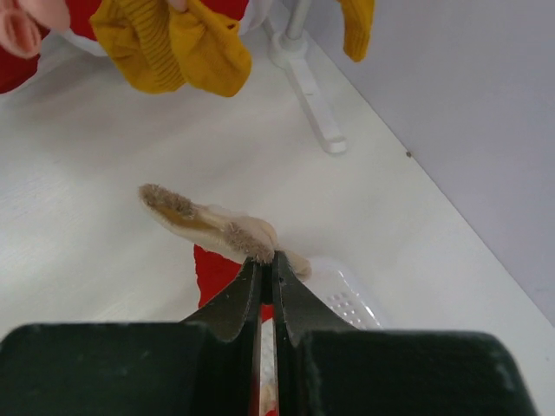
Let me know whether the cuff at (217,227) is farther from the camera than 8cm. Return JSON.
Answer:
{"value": true}
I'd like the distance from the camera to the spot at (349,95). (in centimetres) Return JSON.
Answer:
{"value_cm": 54.8}
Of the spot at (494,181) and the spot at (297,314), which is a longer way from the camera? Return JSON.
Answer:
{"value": "spot at (494,181)"}
